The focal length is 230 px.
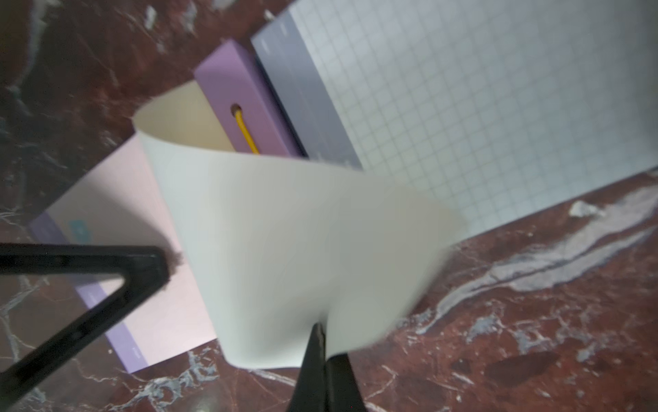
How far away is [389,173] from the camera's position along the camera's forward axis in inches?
3.61

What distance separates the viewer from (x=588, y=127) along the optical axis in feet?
0.24

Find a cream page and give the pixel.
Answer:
(302, 231)

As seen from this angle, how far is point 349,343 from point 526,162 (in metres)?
0.10

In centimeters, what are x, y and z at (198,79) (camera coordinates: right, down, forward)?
(-4.6, -4.2, 8.5)

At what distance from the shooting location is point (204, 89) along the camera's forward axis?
0.09 meters

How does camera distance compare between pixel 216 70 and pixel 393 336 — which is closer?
pixel 216 70

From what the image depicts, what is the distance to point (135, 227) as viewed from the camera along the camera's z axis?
12.5 centimetres

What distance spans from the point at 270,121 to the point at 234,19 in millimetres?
41

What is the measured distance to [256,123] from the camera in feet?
0.28

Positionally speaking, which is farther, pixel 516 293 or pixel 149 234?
pixel 149 234

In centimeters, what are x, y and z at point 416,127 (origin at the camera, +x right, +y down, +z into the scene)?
(3.4, -2.6, 8.5)

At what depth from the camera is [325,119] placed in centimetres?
9.2

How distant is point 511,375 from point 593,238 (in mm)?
65

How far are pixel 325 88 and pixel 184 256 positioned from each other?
10.6 centimetres

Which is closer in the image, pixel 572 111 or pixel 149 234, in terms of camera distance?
pixel 572 111

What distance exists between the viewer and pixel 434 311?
10.4 cm

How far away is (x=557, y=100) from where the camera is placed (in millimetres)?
74
